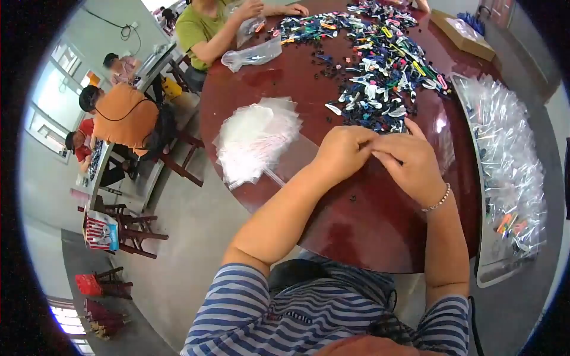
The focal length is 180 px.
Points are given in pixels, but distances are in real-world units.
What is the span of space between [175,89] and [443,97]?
2.536m

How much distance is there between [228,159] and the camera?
402 millimetres

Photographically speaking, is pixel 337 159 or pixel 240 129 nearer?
pixel 337 159

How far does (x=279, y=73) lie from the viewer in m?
0.492

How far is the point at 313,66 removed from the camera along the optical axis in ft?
1.521

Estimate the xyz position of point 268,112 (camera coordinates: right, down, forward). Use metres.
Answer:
(-0.080, -0.164, 0.426)

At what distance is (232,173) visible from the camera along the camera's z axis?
39.2 centimetres

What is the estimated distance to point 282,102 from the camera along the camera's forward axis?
1.431ft

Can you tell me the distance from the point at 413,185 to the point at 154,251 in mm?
2048

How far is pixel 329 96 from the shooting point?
420 mm

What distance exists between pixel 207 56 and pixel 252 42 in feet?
0.659

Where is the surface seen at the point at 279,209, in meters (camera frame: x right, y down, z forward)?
(-0.034, 0.049, 0.282)

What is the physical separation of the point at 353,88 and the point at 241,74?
1.361ft

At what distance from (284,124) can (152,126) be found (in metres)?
0.948

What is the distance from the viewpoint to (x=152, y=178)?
4.503ft

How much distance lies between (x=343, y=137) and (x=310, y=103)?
8.34 inches

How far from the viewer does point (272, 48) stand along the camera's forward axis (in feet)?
1.711

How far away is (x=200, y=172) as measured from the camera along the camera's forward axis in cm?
142.3

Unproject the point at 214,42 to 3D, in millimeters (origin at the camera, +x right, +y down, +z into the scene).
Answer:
(-349, -547, 523)
